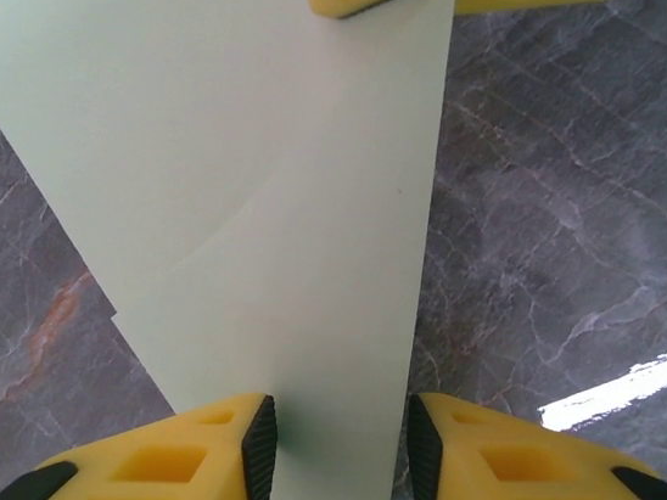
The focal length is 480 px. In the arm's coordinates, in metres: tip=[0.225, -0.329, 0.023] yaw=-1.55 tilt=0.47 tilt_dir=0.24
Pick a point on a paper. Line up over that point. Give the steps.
Paper: at (225, 142)
Spot straight below the gripper: (345, 403)
Error right in the image ~ -0.025 m
Error up in the image ~ 0.057 m
Image right, in the arm's axes = (cos(yaw), sin(yaw)) = (cos(-1.55), sin(-1.55)) = (0.021, -1.000)
Image up, in the arm's axes = (-sin(yaw), cos(yaw)) = (1.000, 0.021)
Move = error right * image right + error up * image up = -0.025 * (0.021, -1.000) + 0.057 * (1.000, 0.021) = (0.056, 0.026) m
Goal = tip + move = (0.225, -0.329) + (0.056, 0.026) = (0.281, -0.303) m
Distance to move = sqrt(0.056**2 + 0.026**2) = 0.062 m
Lined up before moving (within 0.02 m)? 0.062 >= 0.02, so no
